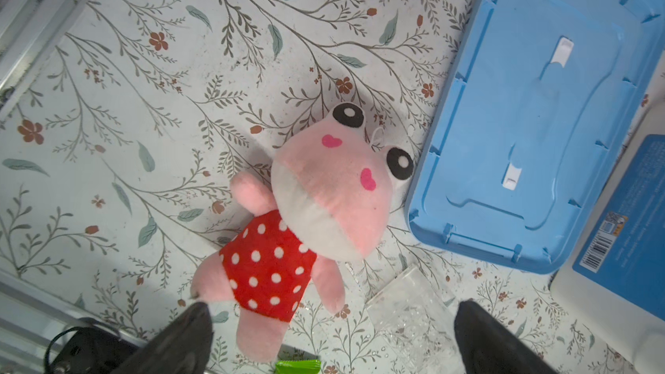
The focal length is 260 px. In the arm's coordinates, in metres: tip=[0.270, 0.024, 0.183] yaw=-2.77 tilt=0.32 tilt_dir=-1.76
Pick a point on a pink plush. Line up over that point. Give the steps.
Pink plush: pixel (318, 223)
Where the gripper would land: (310, 211)
Offset right in the image: about 0.006 m
Offset up in the image: about -0.009 m
Image right, in the arm's axes = (cos(yaw), sin(yaw)) = (cos(-2.77), sin(-2.77)) = (-0.932, -0.363)
Image up, in the arm's axes = (-sin(yaw), cos(yaw)) = (0.363, -0.932)
Move = offset right * image right + offset up * image up = 0.006 * (-0.932, -0.363) + (-0.009) * (0.363, -0.932) = (-0.009, 0.006) m
Target = tip + move = (0.270, 0.024) + (-0.009, 0.006) = (0.261, 0.030) m
Length of the move = sqrt((-0.009)^2 + 0.006^2) = 0.011 m
Lined up before moving (within 0.02 m)? 0.011 < 0.02, so yes
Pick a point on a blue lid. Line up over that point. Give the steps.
Blue lid: pixel (521, 149)
Where the gripper would land: (310, 211)
Offset right in the image: about 0.254 m
Offset up in the image: about 0.026 m
Image right, in the arm's axes = (cos(yaw), sin(yaw)) = (cos(-2.77), sin(-2.77)) = (-0.932, -0.363)
Image up, in the arm's axes = (-sin(yaw), cos(yaw)) = (0.363, -0.932)
Move = offset right * image right + offset up * image up = 0.254 * (-0.932, -0.363) + 0.026 * (0.363, -0.932) = (-0.227, -0.116) m
Target = tip + move = (0.270, 0.024) + (-0.227, -0.116) = (0.043, -0.092) m
Length of the move = sqrt((-0.227)^2 + (-0.116)^2) = 0.255 m
Lined up before moving (within 0.02 m)? 0.255 >= 0.02, so no
